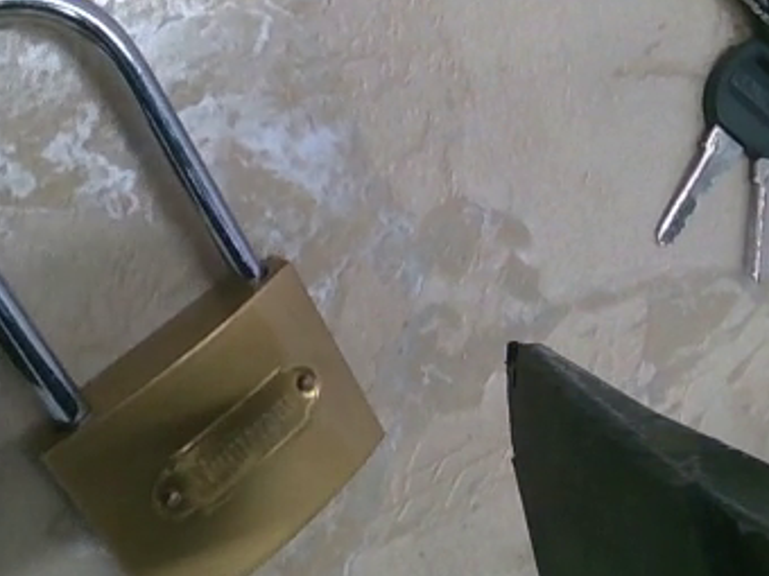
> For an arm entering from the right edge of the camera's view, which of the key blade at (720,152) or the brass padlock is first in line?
the key blade
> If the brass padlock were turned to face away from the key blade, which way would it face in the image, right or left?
left
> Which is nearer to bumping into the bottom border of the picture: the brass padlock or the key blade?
the brass padlock
